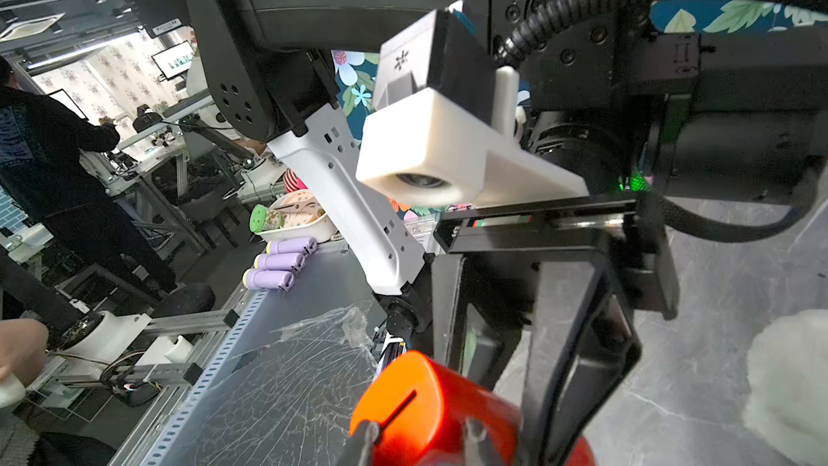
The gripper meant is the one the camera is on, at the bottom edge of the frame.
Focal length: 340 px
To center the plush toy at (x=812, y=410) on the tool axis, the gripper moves 29.2 cm right and 12.5 cm down.
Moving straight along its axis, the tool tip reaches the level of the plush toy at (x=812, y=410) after 11.2 cm.
